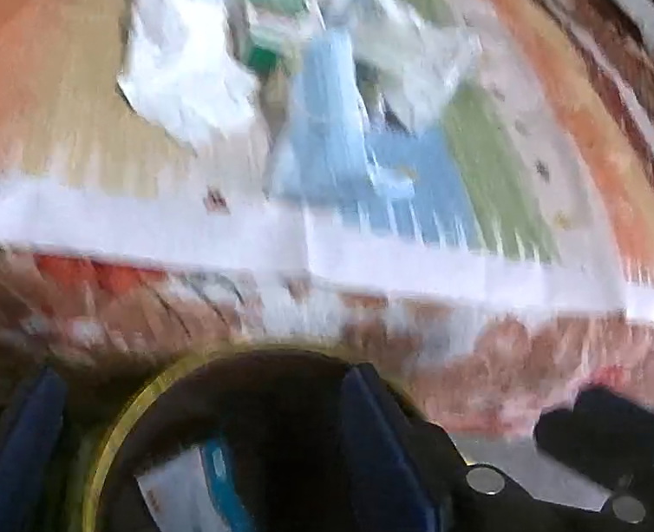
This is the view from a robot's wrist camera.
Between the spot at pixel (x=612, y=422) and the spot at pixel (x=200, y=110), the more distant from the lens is the spot at pixel (x=200, y=110).
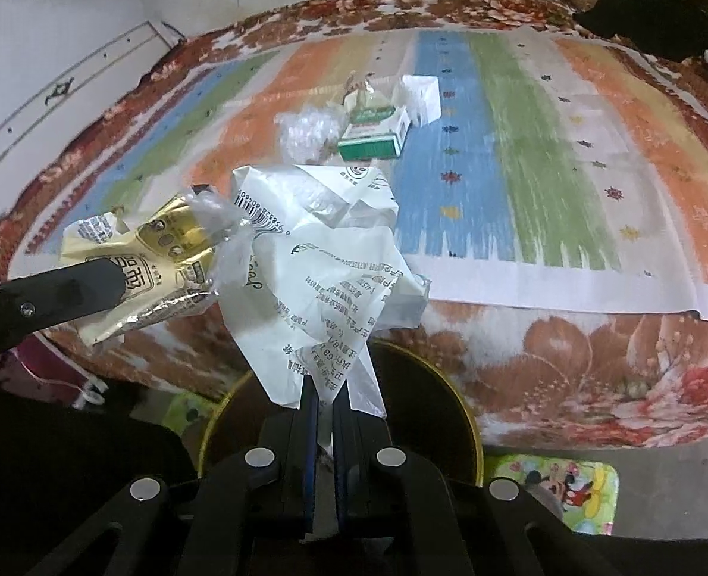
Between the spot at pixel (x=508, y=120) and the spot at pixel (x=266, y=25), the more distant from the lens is the spot at pixel (x=266, y=25).
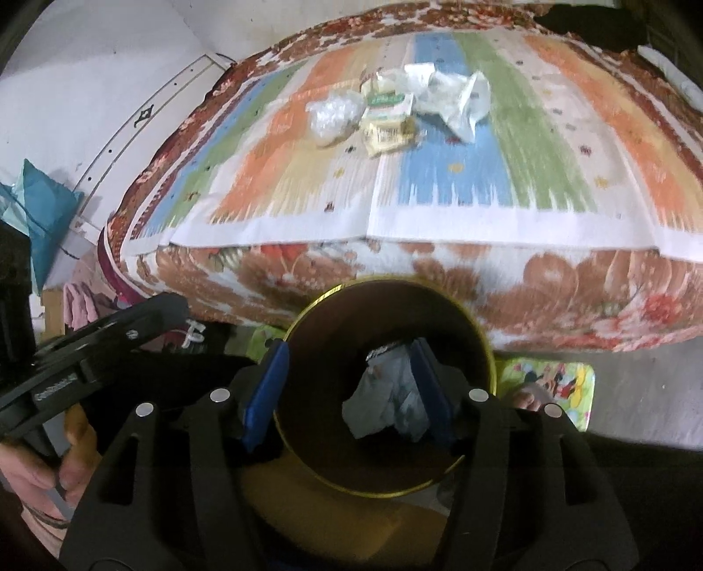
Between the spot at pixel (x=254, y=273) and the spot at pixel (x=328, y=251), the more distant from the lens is the spot at pixel (x=254, y=273).
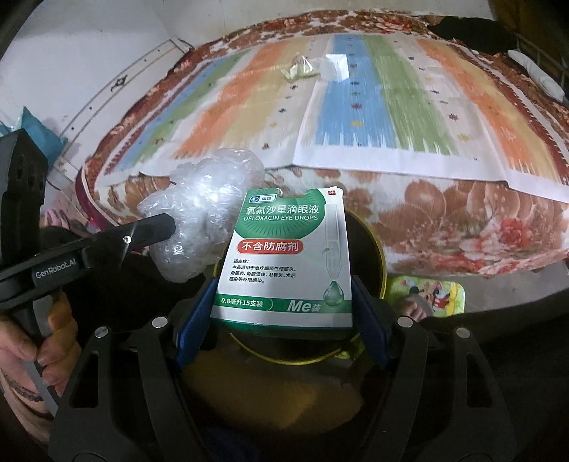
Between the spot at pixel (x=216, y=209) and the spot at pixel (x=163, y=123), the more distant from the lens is the spot at pixel (x=163, y=123).
